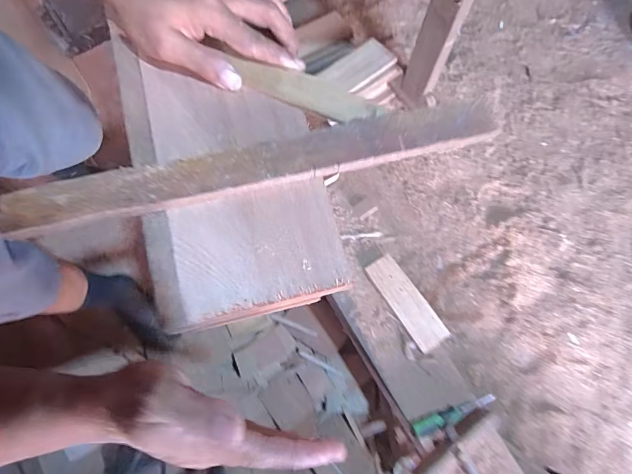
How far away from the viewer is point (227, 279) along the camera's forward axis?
0.311m

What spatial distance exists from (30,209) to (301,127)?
0.739 ft

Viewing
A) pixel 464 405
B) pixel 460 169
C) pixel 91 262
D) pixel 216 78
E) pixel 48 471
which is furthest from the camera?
pixel 460 169

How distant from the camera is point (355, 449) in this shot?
898mm

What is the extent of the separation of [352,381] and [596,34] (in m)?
1.403

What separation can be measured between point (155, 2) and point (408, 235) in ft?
3.202

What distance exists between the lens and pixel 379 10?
1494 mm

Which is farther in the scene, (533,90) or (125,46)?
(533,90)

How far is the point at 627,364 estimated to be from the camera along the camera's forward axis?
3.485 feet

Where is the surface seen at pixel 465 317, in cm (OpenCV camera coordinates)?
(42.9, 23.3, 111.0)

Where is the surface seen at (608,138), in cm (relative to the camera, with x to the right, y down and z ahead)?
(93.0, -31.0, 126.2)

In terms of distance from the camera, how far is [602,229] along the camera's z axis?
1.185m

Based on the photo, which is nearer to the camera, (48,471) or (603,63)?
(48,471)

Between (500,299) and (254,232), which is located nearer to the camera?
(254,232)

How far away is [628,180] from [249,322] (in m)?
1.226

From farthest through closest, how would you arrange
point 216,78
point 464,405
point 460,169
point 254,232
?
1. point 460,169
2. point 464,405
3. point 216,78
4. point 254,232

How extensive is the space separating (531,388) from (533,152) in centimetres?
73.1

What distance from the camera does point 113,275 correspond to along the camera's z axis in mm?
1111

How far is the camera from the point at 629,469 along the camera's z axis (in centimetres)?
98.4

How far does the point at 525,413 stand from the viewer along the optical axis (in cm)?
100.6

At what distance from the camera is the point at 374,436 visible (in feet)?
2.994

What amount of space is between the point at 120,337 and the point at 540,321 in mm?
1168

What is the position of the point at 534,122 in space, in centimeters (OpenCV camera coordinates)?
(71.7, -37.4, 130.7)
